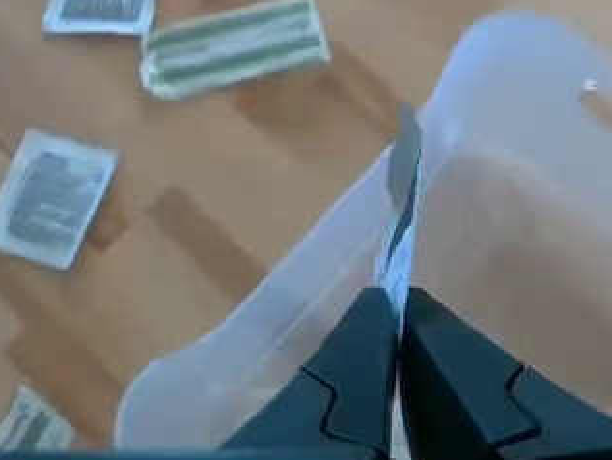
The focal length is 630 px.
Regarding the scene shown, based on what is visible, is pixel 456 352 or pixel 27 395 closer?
pixel 456 352

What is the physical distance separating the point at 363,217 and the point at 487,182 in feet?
0.19

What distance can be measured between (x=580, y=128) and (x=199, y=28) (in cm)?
18.8

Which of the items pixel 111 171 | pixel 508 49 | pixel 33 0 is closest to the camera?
pixel 508 49

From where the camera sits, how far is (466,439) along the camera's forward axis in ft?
0.22

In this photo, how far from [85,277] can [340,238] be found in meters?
0.11

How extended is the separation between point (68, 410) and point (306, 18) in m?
0.21

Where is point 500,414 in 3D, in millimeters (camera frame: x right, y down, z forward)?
(20, 19, 64)

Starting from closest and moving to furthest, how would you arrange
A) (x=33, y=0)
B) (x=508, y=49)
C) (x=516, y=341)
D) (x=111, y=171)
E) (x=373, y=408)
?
(x=373, y=408)
(x=508, y=49)
(x=516, y=341)
(x=111, y=171)
(x=33, y=0)

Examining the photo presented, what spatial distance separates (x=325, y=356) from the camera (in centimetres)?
7.9

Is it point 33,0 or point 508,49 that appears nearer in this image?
point 508,49

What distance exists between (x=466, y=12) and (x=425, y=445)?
0.26m

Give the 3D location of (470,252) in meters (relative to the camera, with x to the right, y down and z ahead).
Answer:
(0.071, 0.009, 0.268)

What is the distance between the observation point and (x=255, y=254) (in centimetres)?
27.6

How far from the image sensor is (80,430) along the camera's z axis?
26.2 cm

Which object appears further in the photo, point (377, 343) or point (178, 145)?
point (178, 145)

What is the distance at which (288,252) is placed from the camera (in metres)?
0.28

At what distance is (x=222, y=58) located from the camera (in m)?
0.31

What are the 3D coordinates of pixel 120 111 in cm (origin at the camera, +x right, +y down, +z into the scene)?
(-8.7, -5.6, 30.3)

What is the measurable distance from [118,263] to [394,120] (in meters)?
0.14

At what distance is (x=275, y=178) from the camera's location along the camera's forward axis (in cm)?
28.6

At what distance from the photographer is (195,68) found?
30.5 centimetres

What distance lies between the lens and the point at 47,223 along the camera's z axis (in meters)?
0.29
